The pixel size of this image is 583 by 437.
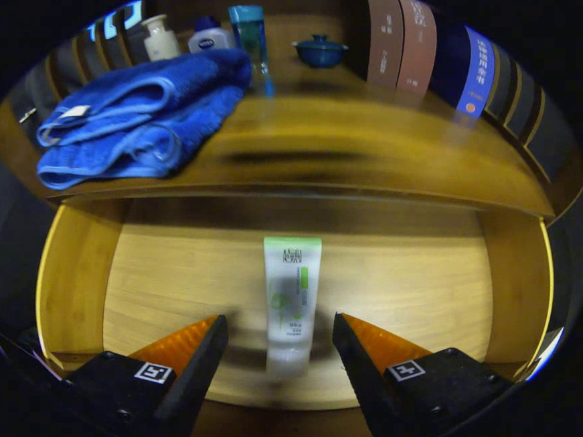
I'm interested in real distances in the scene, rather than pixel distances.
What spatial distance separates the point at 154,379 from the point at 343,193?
0.13 meters

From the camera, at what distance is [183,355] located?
7.6 centimetres

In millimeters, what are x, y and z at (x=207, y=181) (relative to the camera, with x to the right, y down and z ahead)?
(-44, -23, 110)

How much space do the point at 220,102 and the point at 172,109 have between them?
4.6cm

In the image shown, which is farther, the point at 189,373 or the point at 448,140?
the point at 448,140

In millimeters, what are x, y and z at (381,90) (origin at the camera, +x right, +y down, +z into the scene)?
(98, -158, 181)

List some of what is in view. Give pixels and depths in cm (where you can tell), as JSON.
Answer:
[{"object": "blue lidded bowl", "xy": [320, 51]}, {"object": "small white bottle", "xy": [160, 37]}, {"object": "folded blue towel", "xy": [142, 121], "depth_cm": 9.3}, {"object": "wooden drawer", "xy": [75, 285]}, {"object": "tall teal bottle", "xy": [250, 37]}, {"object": "blue cap", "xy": [206, 23]}]

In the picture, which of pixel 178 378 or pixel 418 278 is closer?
pixel 178 378

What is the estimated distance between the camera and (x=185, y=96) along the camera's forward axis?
99mm

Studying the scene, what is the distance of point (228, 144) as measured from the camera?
12.6 centimetres

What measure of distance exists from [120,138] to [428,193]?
0.18m

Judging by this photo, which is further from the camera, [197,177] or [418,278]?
[418,278]

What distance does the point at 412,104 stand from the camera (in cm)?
16.7

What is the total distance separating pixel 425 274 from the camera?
0.20 meters

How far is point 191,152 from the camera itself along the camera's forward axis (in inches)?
4.56

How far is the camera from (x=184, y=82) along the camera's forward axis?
0.300ft

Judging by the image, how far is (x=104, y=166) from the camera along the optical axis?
9.5cm

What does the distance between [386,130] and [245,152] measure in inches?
3.92
